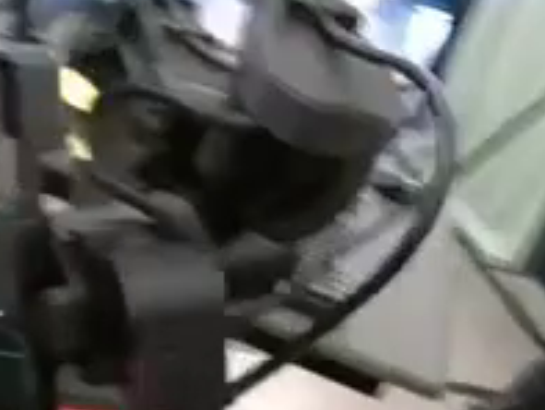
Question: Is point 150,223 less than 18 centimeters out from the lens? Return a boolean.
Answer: false

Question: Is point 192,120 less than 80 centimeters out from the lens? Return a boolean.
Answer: true

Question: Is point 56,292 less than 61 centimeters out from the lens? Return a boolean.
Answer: true

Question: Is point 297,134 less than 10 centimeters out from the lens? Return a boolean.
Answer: false

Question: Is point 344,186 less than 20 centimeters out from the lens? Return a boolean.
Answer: false

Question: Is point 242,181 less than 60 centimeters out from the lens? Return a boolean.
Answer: true

